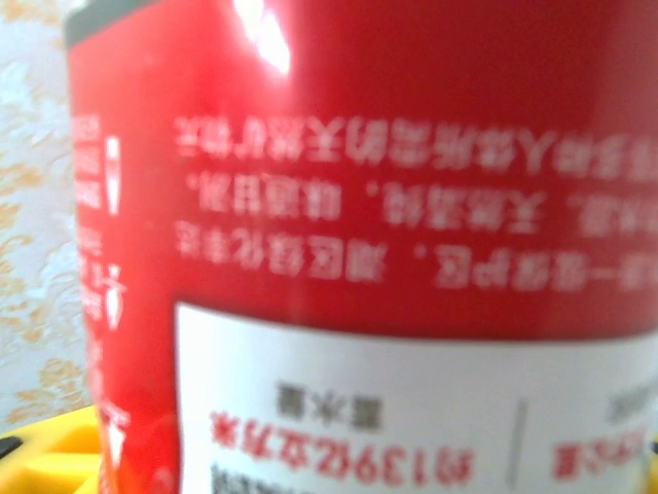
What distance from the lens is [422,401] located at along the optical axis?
4.8 centimetres

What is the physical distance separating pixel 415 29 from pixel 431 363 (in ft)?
0.122

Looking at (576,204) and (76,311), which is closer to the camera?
(576,204)

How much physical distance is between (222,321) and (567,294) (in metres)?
0.041

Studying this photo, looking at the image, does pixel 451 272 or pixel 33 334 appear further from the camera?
pixel 33 334

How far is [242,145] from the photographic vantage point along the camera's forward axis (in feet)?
0.150

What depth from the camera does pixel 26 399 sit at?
20.8cm

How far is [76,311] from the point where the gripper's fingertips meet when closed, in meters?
0.162

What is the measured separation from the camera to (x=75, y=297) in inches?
7.68

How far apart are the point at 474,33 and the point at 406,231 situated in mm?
22

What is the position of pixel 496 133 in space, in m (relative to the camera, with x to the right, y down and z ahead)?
(0.019, -0.013, 0.044)

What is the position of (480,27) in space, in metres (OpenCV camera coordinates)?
(0.017, -0.023, 0.042)

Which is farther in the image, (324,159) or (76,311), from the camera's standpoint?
(76,311)

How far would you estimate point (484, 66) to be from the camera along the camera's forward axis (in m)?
0.043

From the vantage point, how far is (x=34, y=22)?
14.3 cm

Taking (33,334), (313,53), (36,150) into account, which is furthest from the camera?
(33,334)

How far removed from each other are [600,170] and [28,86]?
18.5 centimetres

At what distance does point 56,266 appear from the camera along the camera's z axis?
0.184 meters

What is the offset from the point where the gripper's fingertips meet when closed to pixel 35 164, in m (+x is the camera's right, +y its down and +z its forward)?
(-0.118, -0.069, 0.069)

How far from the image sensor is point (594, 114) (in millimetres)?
45

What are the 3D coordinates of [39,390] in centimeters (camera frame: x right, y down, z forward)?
(-14.8, 7.4, 20.9)

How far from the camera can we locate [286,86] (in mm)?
44

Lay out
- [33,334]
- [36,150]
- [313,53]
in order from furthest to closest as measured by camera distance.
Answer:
[33,334], [36,150], [313,53]

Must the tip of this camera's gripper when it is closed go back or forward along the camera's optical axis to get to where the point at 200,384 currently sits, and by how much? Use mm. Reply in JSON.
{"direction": "back", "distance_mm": 42}

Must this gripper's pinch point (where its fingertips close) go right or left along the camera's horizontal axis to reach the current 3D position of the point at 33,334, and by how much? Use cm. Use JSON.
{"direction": "left", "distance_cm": 14.2}

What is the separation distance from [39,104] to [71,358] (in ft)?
0.417

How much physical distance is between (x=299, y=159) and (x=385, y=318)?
2.1 centimetres
